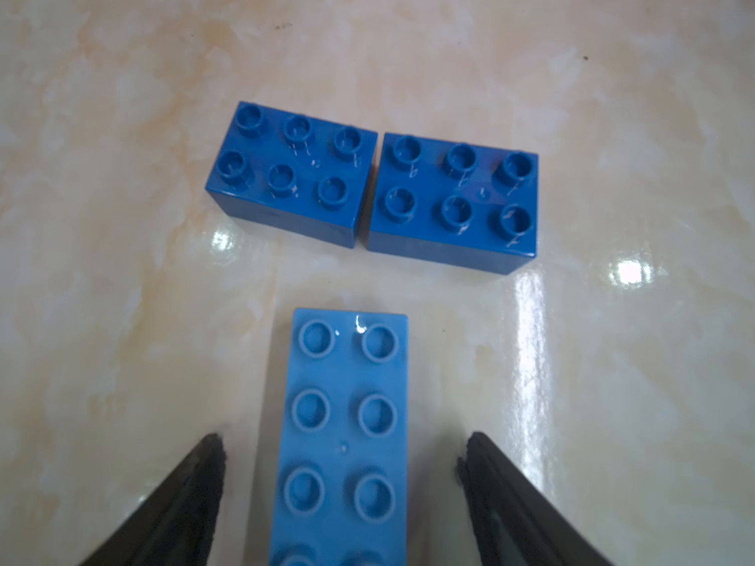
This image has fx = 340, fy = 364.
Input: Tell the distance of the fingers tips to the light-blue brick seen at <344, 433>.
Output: Looks like 2.0 centimeters.
